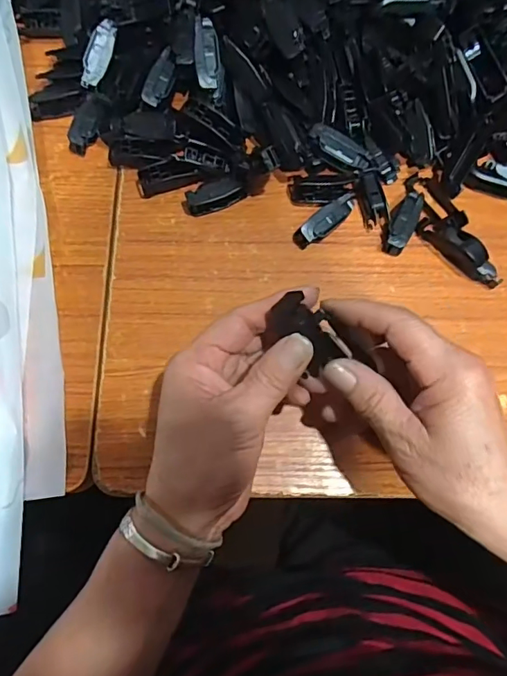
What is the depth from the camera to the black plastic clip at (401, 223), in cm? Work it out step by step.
Opposite edges: (413, 190), (393, 255)
Actual size across the line of sight ≈ 5.1 cm
Apparent size = √((413 − 393)² + (255 − 190)²) = 68 px
Focal length ≈ 490 px
Distance = focal length × actual size ÷ apparent size = 490 × 5.1 ÷ 68 = 36.8 cm
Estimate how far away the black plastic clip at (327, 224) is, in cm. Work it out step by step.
Opposite edges: (296, 245), (354, 194)
Actual size across the line of sight ≈ 5.8 cm
Apparent size = √((354 − 296)² + (245 − 194)²) = 77 px
Distance = focal length × actual size ÷ apparent size = 490 × 5.8 ÷ 77 = 36.9 cm
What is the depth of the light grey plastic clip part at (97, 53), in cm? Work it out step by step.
Opposite edges: (110, 19), (87, 89)
Actual size across the line of sight ≈ 5.6 cm
Apparent size = √((110 − 87)² + (89 − 19)²) = 74 px
Distance = focal length × actual size ÷ apparent size = 490 × 5.6 ÷ 74 = 37.1 cm
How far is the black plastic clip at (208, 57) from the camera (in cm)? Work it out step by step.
Opposite edges: (207, 18), (206, 90)
Actual size across the line of sight ≈ 5.1 cm
Apparent size = √((207 − 206)² + (90 − 18)²) = 72 px
Distance = focal length × actual size ÷ apparent size = 490 × 5.1 ÷ 72 = 34.7 cm
